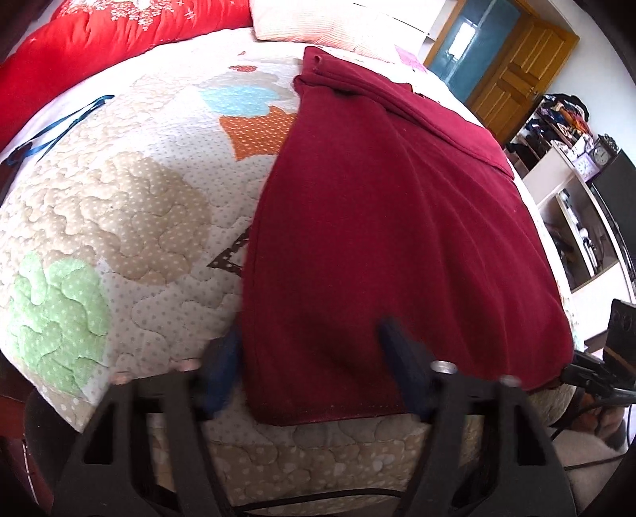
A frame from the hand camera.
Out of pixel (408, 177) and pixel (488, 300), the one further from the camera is pixel (408, 177).
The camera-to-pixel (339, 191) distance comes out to 15.3 centimeters.
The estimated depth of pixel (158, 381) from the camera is 6.2 centimeters.
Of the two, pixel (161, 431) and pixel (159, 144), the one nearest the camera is pixel (161, 431).
